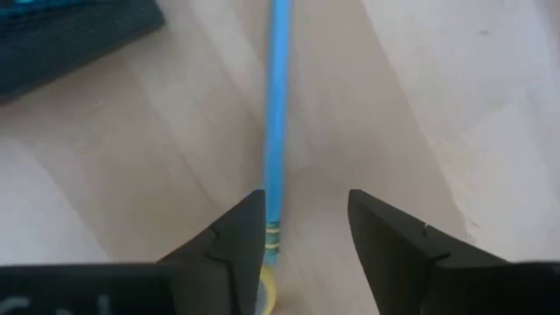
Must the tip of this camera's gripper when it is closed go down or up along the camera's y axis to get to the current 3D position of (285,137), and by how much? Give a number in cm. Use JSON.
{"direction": "up", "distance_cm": 2.7}

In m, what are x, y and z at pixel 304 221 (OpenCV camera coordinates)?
(0.011, 0.028, 0.124)

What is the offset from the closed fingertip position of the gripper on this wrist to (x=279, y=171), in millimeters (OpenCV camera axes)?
(-10, -12, 9)

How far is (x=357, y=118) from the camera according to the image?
0.394 ft

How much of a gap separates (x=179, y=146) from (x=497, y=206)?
149 mm

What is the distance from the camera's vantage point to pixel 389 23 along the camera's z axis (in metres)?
0.116

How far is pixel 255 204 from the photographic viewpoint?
0.293 ft

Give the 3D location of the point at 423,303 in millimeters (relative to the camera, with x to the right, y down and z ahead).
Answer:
(32, 33, 63)

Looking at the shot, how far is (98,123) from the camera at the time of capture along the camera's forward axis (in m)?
0.108

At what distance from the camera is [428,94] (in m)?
0.122

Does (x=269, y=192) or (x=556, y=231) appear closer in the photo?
(x=269, y=192)

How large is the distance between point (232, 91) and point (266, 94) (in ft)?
0.045

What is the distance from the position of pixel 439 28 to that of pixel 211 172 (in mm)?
113

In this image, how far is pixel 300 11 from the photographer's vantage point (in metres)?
0.111

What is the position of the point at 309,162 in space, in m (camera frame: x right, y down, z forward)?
(0.013, 0.002, 0.121)

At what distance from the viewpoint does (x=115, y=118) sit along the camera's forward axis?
0.356 ft

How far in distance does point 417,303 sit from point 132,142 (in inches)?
4.26

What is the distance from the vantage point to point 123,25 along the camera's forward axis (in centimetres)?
10.1

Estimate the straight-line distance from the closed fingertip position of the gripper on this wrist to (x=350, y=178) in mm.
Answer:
27

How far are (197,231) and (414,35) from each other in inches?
4.83

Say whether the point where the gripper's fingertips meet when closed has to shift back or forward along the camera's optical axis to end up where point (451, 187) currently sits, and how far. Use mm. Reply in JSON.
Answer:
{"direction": "forward", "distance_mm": 21}

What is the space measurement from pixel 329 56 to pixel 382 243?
75 mm

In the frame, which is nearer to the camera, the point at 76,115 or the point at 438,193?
the point at 76,115

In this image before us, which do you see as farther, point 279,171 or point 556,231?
point 556,231

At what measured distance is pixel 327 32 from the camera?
0.114 metres
